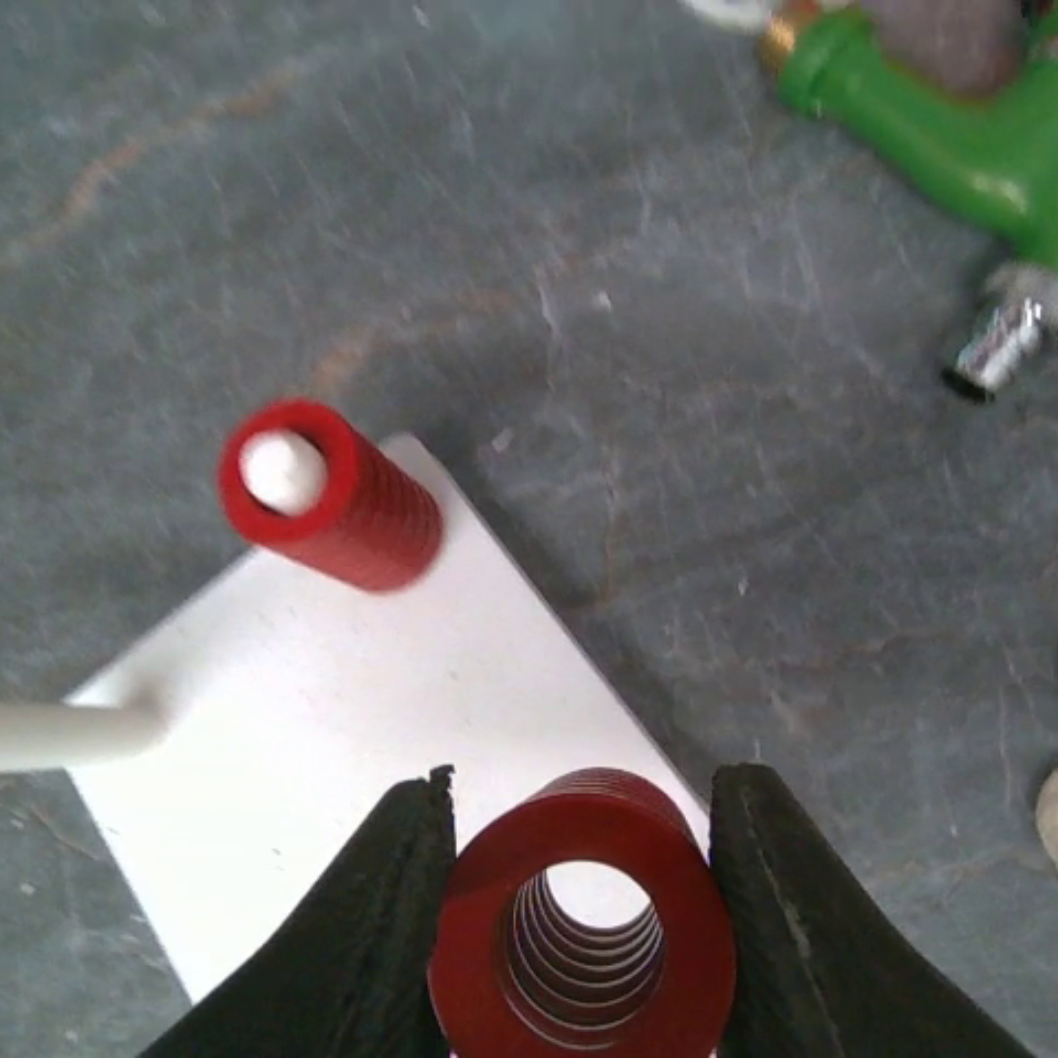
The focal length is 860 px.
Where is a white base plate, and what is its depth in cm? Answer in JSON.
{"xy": [309, 693], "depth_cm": 20.6}
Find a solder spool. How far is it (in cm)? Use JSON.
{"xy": [369, 530], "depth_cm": 17.1}
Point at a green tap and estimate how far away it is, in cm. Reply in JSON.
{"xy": [1006, 159], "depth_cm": 19.7}
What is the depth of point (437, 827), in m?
0.08
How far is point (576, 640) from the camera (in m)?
0.20
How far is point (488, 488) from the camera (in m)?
0.23
